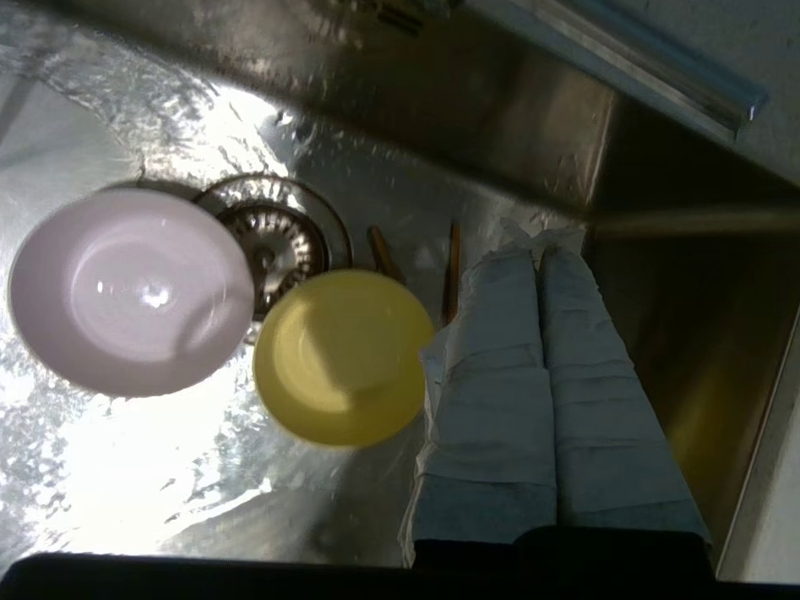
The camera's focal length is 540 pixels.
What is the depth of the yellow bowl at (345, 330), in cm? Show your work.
Actual span ≈ 12.0 cm
Opposite edges: (327, 444), (355, 269)
Span in pixels = sqrt((355 - 327)^2 + (444 - 269)^2) = 177 px
Depth = focal length * actual span / span in pixels = 540 * 12.0 / 177 = 36.6 cm
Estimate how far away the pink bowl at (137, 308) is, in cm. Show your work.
Actual span ≈ 12.7 cm
Opposite edges: (92, 196), (170, 391)
Span in pixels = sqrt((170 - 92)^2 + (391 - 196)^2) = 210 px
Depth = focal length * actual span / span in pixels = 540 * 12.7 / 210 = 32.7 cm
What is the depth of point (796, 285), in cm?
29.6
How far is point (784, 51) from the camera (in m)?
0.248
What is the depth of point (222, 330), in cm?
35.6
